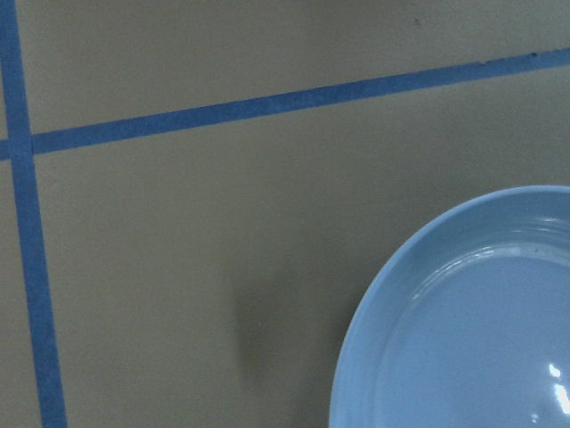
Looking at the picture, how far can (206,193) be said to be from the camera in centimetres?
19.5

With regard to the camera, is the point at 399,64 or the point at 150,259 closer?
the point at 150,259

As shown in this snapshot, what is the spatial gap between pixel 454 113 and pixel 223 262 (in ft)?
0.46

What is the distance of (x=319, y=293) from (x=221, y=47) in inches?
5.14

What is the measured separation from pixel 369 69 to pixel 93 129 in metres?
0.14

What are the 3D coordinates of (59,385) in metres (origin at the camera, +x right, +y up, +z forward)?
(-0.096, -0.072, 0.175)

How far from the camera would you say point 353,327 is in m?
0.16

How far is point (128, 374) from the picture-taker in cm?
17.8

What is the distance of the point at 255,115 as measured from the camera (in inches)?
8.00

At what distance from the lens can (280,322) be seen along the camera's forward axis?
0.616ft

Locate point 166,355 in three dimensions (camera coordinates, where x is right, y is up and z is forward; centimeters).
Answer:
(-5.2, -6.1, 18.1)

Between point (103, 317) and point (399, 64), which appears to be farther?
point (399, 64)

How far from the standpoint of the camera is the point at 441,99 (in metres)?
0.21

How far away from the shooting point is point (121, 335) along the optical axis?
0.18 m

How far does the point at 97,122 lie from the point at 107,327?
9.5 cm

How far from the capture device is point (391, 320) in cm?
17.7

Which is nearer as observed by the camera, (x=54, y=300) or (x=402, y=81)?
(x=54, y=300)

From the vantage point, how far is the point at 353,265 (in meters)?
0.20

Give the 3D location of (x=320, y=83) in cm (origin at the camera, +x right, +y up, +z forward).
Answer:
(1.8, 6.7, 20.9)

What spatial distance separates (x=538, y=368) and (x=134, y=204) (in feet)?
0.64

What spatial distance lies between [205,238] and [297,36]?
4.47 inches
